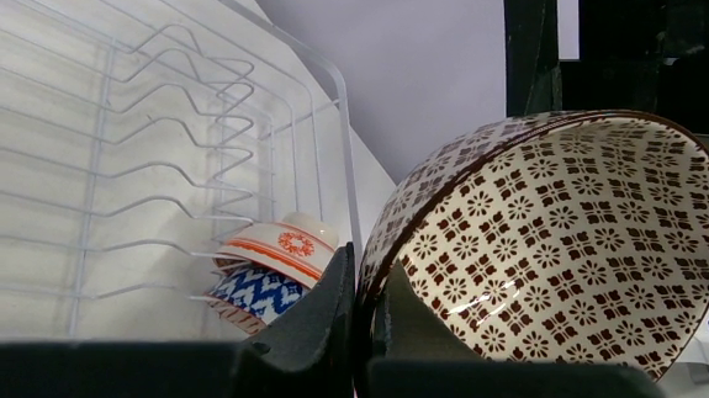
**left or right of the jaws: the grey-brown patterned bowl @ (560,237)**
Right.

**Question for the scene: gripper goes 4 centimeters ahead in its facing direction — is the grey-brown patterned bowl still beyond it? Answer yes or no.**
No.

